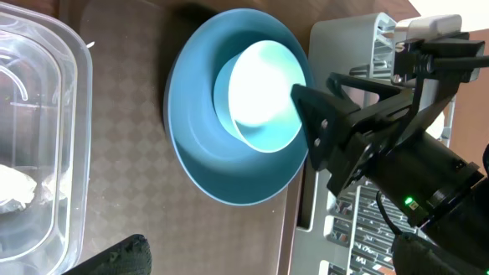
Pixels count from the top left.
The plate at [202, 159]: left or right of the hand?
left
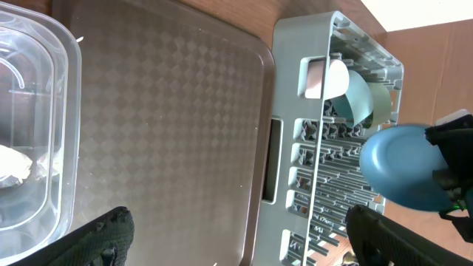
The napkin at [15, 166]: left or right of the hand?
left
